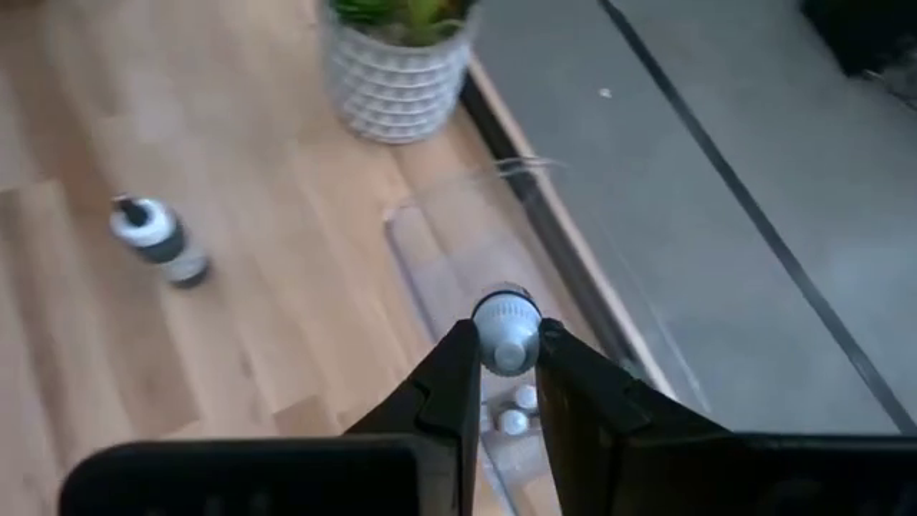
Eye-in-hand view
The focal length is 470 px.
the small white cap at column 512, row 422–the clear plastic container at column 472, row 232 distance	17 cm.
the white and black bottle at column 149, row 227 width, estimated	3 cm.
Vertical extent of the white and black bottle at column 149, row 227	11 cm.
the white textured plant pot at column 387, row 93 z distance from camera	38 cm.
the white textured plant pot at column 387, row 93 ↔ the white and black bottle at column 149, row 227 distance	20 cm.
